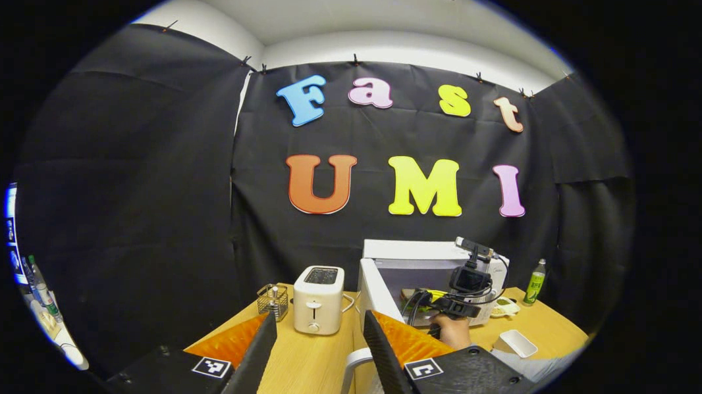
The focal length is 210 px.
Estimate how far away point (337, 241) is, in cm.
91.0
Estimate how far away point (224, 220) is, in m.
0.921
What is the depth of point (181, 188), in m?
0.699
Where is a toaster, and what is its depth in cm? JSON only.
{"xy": [317, 298], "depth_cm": 47.9}
